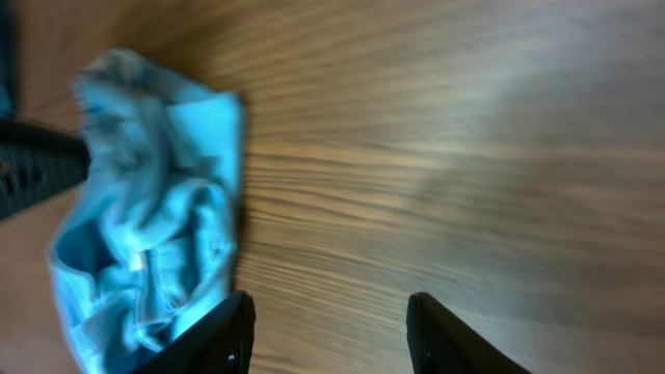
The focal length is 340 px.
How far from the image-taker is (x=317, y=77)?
0.20 meters

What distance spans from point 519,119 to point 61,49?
0.41 meters

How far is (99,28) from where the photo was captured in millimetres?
295

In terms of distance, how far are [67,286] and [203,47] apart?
207 mm

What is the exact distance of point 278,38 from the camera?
21.1 centimetres

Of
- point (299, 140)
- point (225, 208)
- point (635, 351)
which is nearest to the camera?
point (635, 351)

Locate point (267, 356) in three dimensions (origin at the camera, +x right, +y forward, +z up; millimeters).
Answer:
(-49, 266, -136)

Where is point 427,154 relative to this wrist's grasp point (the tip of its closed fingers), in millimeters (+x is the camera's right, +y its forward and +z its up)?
(52, 85, 51)

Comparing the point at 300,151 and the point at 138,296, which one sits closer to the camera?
the point at 300,151

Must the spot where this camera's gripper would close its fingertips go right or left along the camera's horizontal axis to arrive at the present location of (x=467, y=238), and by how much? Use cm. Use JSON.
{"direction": "right", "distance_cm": 7.3}

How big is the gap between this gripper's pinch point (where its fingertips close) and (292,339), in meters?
0.18

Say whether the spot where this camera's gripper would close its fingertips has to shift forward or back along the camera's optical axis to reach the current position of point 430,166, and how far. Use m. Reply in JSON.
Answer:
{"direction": "forward", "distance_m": 0.085}

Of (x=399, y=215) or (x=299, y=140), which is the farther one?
(x=299, y=140)

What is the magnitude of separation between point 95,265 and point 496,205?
27.9 centimetres

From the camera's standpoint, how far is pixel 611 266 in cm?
15.0

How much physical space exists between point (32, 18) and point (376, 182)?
400mm

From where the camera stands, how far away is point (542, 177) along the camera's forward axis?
0.16 meters

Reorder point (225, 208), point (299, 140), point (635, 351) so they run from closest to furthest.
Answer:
point (635, 351)
point (299, 140)
point (225, 208)

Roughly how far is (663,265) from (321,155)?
0.557 ft

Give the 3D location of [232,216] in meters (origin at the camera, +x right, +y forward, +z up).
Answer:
(-0.070, 0.242, -0.022)

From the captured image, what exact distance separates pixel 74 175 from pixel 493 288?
0.710 ft

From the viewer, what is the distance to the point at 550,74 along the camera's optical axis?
0.15 meters

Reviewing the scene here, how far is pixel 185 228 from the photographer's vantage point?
0.24 meters

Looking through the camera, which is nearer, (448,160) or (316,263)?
(448,160)

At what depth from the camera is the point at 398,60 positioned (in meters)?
0.18

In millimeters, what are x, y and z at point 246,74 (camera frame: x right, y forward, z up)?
(-56, 227, 75)

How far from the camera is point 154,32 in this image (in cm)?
26.3
